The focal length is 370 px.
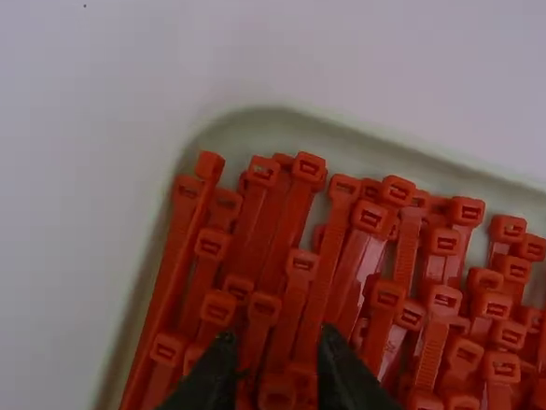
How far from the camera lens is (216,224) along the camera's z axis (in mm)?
110

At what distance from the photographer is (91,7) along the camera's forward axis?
12.3 centimetres

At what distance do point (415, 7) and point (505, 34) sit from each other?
34 mm

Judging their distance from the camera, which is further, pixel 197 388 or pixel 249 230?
pixel 249 230

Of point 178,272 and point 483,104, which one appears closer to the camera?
point 178,272

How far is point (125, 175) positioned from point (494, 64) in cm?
13.3

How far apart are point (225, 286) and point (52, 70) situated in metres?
0.091

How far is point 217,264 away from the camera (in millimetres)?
106

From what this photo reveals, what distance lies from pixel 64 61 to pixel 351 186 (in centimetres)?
10.2

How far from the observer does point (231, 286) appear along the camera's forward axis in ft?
0.349

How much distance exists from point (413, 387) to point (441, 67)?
0.105 m

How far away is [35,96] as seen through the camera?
11.9 centimetres

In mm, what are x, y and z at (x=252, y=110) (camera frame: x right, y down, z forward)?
(-6, -30, 115)

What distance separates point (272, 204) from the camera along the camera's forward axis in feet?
0.366

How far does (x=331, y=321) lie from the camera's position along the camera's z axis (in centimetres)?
10.7

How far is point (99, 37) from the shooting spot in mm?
122

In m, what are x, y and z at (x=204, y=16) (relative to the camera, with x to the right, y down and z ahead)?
(-0.023, -0.064, 0.125)

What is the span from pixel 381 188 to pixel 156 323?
7.8 centimetres

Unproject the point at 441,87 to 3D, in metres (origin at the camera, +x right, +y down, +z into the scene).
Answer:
(0.059, -0.041, 0.127)

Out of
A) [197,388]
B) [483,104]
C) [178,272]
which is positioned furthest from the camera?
[483,104]

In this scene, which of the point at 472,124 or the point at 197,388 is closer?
the point at 197,388

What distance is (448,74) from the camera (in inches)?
5.02

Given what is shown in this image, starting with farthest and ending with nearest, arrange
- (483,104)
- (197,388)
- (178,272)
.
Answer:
1. (483,104)
2. (178,272)
3. (197,388)
